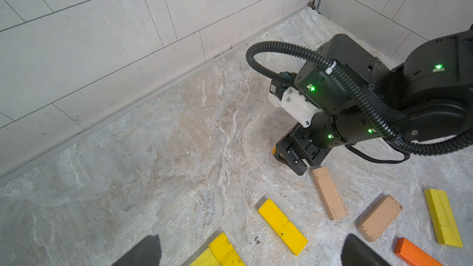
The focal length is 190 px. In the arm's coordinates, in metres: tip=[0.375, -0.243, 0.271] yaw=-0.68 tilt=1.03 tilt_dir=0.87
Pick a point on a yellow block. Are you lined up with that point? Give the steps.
Yellow block: pixel (277, 219)
Going straight down, the gripper lands at: (245, 254)
Offset right in the picture ≈ 0.052 m
Offset up in the picture ≈ 0.047 m
Picture right, in the arm's axes = (cos(yaw), sin(yaw)) = (cos(-0.68), sin(-0.68)) = (0.778, -0.629)
Picture up, in the arm's axes = (-sin(yaw), cos(yaw)) = (0.629, 0.778)
Move = offset right × picture right + offset up × picture up = 0.052 × (0.778, -0.629) + 0.047 × (0.629, 0.778) = (0.070, 0.004) m
Target = tip + move = (0.375, -0.243) + (0.070, 0.004) = (0.445, -0.239) m
Distance to move = √(0.070² + 0.004²) = 0.070 m
Lined up (within 0.02 m)? 0.070 ≥ 0.02, so no
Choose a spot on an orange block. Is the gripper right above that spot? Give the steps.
Orange block: pixel (416, 257)
Going straight down, the gripper lands at: (245, 254)
Offset right in the picture ≈ 0.281 m
Offset up in the picture ≈ -0.004 m
Picture right, in the arm's axes = (cos(yaw), sin(yaw)) = (cos(-0.68), sin(-0.68)) = (0.778, -0.629)
Picture up, in the arm's axes = (-sin(yaw), cos(yaw)) = (0.629, 0.778)
Move = offset right × picture right + offset up × picture up = 0.281 × (0.778, -0.629) + (-0.004) × (0.629, 0.778) = (0.216, -0.180) m
Target = tip + move = (0.375, -0.243) + (0.216, -0.180) = (0.591, -0.423) m
Distance to move = √(0.216² + (-0.180)²) = 0.281 m
Lined up (within 0.02 m)? 0.281 ≥ 0.02, so no
